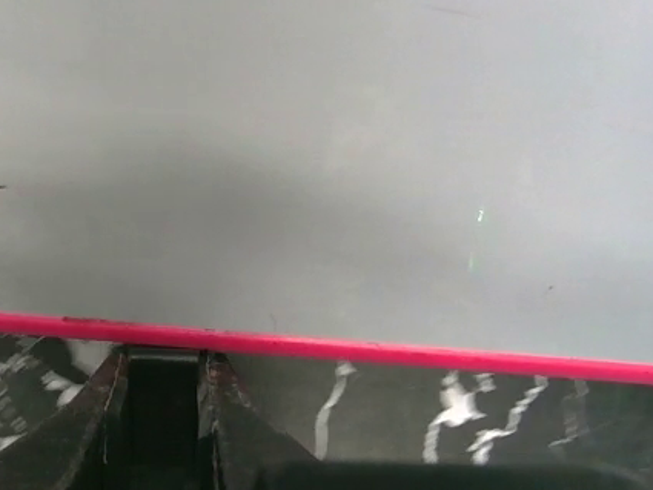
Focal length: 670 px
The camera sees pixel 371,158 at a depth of 4 inches.
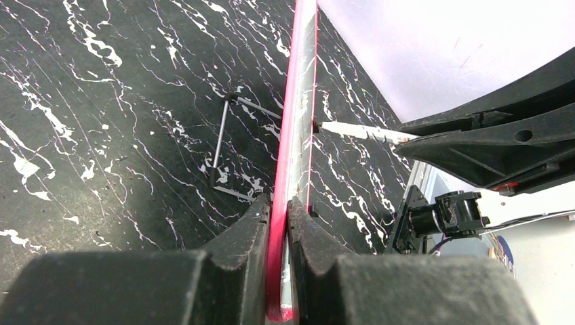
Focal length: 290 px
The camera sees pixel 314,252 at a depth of 3 inches.
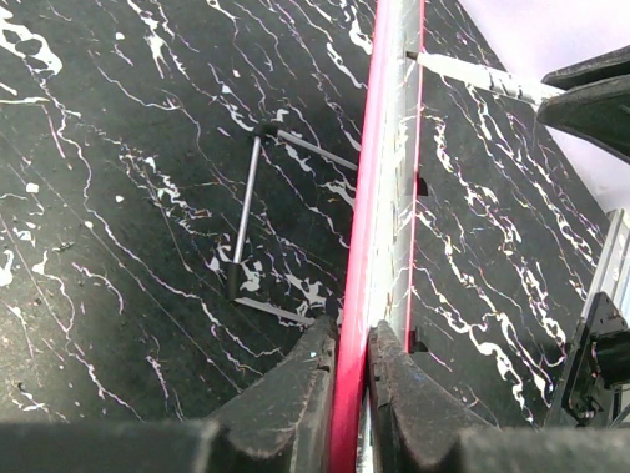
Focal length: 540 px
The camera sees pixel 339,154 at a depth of 19 inches.
